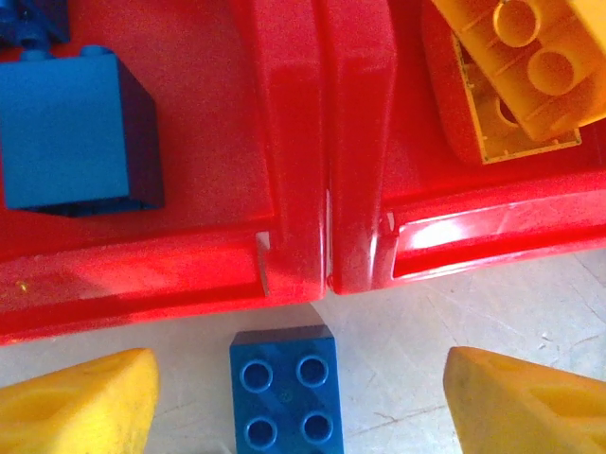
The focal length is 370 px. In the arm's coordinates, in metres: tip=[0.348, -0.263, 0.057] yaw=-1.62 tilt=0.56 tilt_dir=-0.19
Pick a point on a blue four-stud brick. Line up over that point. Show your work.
Blue four-stud brick: at (284, 388)
Where the gripper would land: (295, 353)
Offset right in the picture ≈ -0.004 m
Offset up in the picture ≈ -0.009 m
Picture right, in the arm's axes = (cos(yaw), sin(yaw)) = (cos(-1.62), sin(-1.62)) = (-0.049, -0.999)
Picture up, in the arm's axes = (-sin(yaw), cos(yaw)) = (0.999, -0.049)
Move = offset right * picture right + offset up * picture up = -0.004 * (-0.049, -0.999) + (-0.009) * (0.999, -0.049) = (-0.009, 0.004) m
New position = tip + move = (0.348, -0.263) + (-0.009, 0.004) = (0.339, -0.259) m
Distance to move = sqrt((-0.009)^2 + 0.004^2) = 0.010 m
Lined up already (within 0.02 m)? 0.010 < 0.02, so yes
